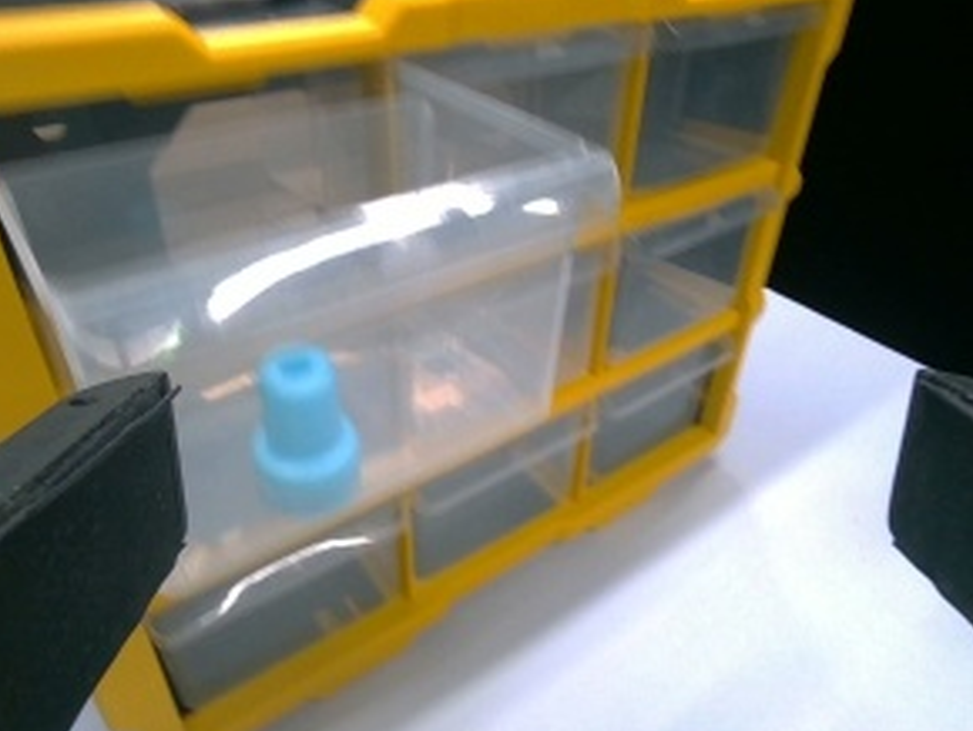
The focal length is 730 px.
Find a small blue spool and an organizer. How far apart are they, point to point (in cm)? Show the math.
Small blue spool: at (306, 434), depth ≈ 16.1 cm
Organizer: at (521, 293), depth ≈ 18.1 cm
Offset across the image ≈ 5.9 cm
Depth offset = 18.1 - 16.1 = 2.0 cm
Straight-line distance = √(offset across the image² + depth offset²) = √(5.9² + 2.0²) = 6.2 cm
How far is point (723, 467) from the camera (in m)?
0.502
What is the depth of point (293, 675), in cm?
34.4
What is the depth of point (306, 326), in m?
0.133
